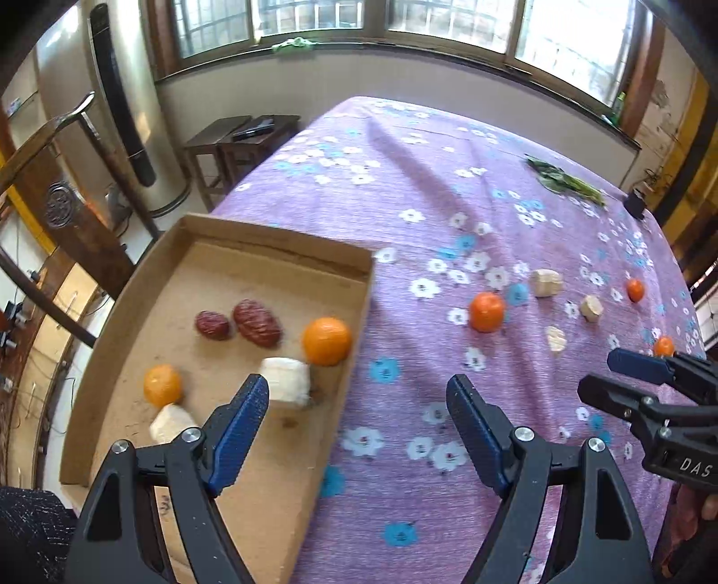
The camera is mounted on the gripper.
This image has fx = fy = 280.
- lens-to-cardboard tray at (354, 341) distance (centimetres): 19.5
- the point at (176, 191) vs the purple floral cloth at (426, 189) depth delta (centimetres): 115.3
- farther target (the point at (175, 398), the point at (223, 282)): point at (223, 282)
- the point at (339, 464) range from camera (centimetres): 17.1
